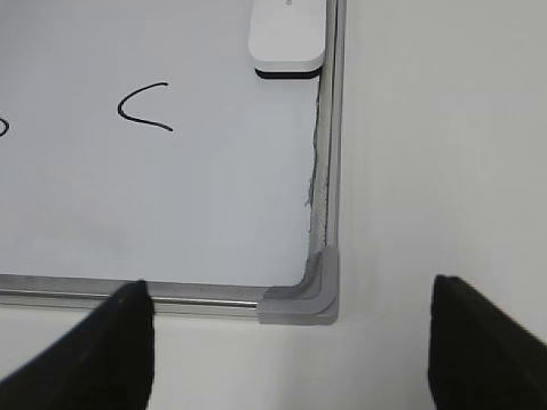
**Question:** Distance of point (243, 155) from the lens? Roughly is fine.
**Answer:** About 16 in

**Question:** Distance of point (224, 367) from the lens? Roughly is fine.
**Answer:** About 13 in

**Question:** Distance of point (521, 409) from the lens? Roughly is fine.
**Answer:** About 3 in

